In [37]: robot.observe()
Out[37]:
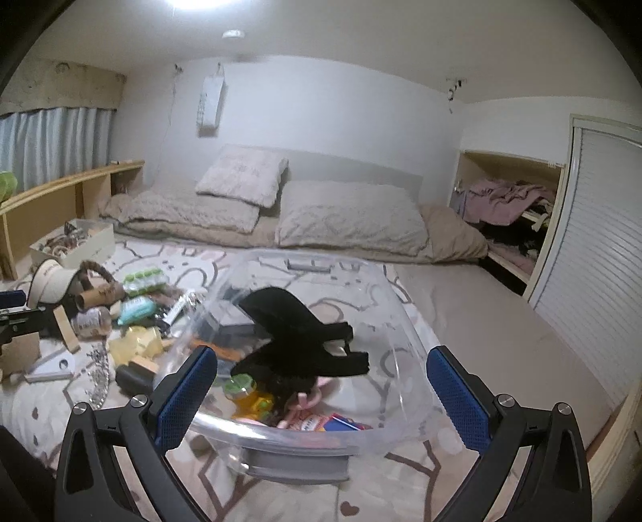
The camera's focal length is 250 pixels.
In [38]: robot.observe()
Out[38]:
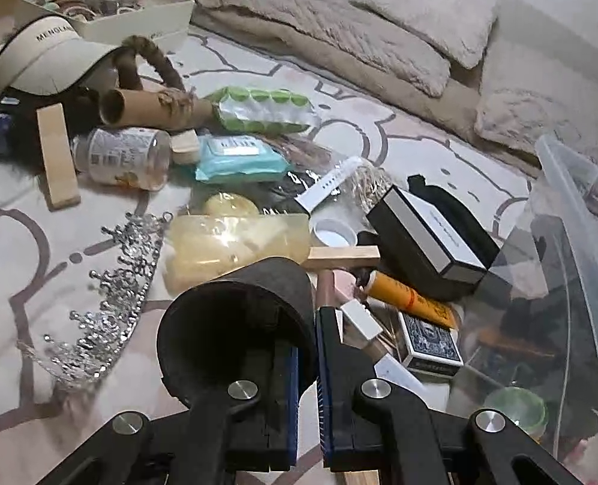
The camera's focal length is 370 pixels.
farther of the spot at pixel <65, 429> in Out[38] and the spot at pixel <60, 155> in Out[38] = the spot at pixel <60, 155> in Out[38]
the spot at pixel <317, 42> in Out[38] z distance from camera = 794 millimeters
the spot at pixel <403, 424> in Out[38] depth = 63 millimeters
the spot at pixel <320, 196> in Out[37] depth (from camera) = 1089 millimeters
